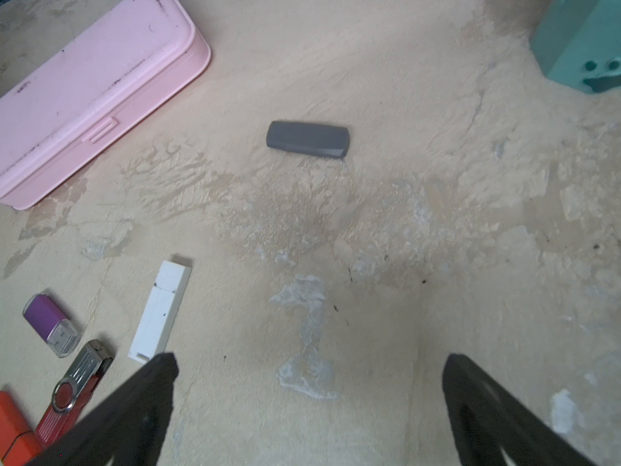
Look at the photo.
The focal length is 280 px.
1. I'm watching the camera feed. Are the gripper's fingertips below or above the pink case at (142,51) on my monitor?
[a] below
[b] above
a
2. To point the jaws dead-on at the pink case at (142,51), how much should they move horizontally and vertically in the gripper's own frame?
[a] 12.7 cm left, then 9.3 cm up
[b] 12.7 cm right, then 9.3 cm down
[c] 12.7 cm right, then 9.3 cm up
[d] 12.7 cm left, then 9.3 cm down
a
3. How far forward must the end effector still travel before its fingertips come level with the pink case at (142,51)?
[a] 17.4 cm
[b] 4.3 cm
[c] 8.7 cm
a
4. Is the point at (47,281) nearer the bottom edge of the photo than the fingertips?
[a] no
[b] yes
a
